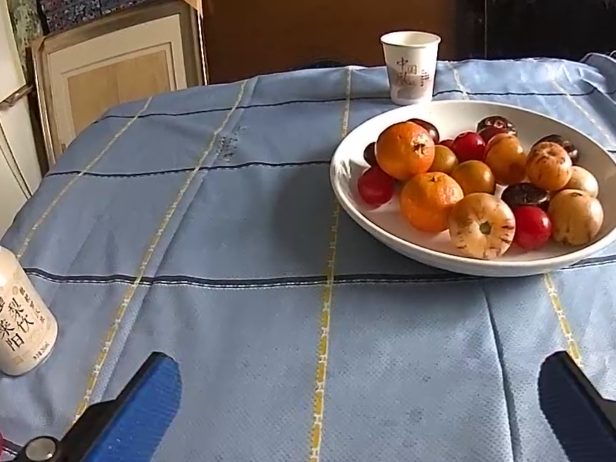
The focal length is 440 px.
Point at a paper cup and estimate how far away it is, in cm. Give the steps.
Pixel: (410, 66)
Edges: (386, 68), (436, 68)
Apparent size = 436 − 386 = 50 px
Physical size ≈ 6.1 cm
Distance = focal length × physical size ÷ apparent size = 440 × 6.1 ÷ 50 = 53.7 cm
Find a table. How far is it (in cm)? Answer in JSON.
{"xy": [251, 337], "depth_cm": 27.6}
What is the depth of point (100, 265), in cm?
33.6
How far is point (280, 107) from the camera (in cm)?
55.8
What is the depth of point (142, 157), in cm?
48.3
